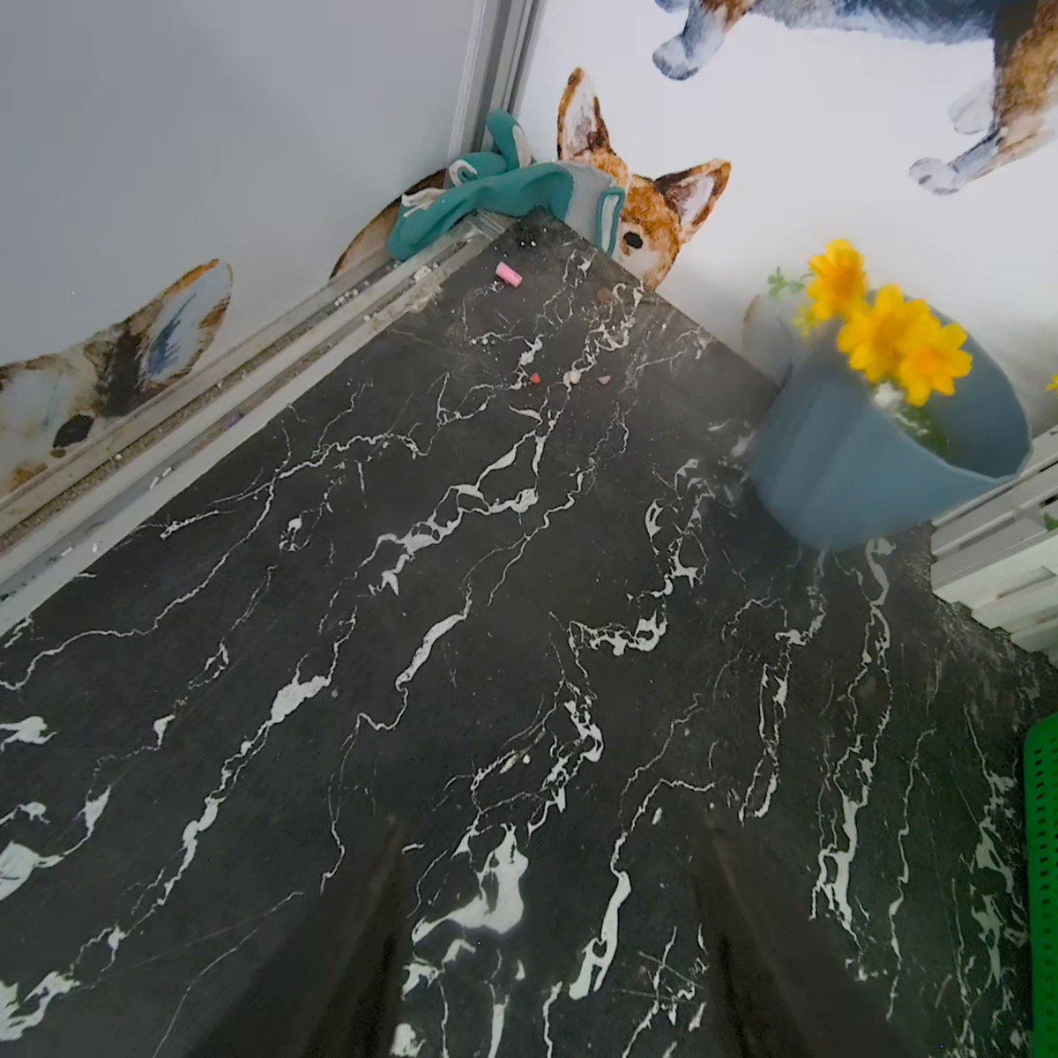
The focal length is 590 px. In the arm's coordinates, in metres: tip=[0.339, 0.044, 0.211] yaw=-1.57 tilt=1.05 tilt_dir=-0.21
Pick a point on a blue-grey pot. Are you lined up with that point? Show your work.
Blue-grey pot: at (846, 479)
Going straight down, the gripper lands at: (407, 885)
Error right in the picture ≈ 0.225 m
Error up in the picture ≈ 0.197 m
Picture right, in the arm's axes = (cos(yaw), sin(yaw)) = (cos(-1.57), sin(-1.57)) = (0.001, -1.000)
Picture up, in the arm's axes = (-sin(yaw), cos(yaw)) = (1.000, 0.001)
Move = error right * picture right + error up * picture up = 0.225 * (0.001, -1.000) + 0.197 * (1.000, 0.001) = (0.197, -0.225) m
New position = tip + move = (0.339, 0.044) + (0.197, -0.225) = (0.536, -0.181) m
Distance to move = sqrt(0.197^2 + (-0.225)^2) = 0.299 m
Lined up (within 0.02 m)? 0.299 >= 0.02, so no
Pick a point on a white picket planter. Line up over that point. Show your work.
White picket planter: at (1011, 567)
Going straight down, the gripper lands at: (407, 885)
Error right in the picture ≈ 0.372 m
Error up in the picture ≈ 0.173 m
Picture right, in the arm's axes = (cos(yaw), sin(yaw)) = (cos(-1.57), sin(-1.57)) = (0.001, -1.000)
Picture up, in the arm's axes = (-sin(yaw), cos(yaw)) = (1.000, 0.001)
Move = error right * picture right + error up * picture up = 0.372 * (0.001, -1.000) + 0.173 * (1.000, 0.001) = (0.173, -0.372) m
New position = tip + move = (0.339, 0.044) + (0.173, -0.372) = (0.512, -0.328) m
Distance to move = sqrt(0.173^2 + (-0.372)^2) = 0.410 m
Lined up to begin with (within 0.02 m)? 0.410 >= 0.02, so no
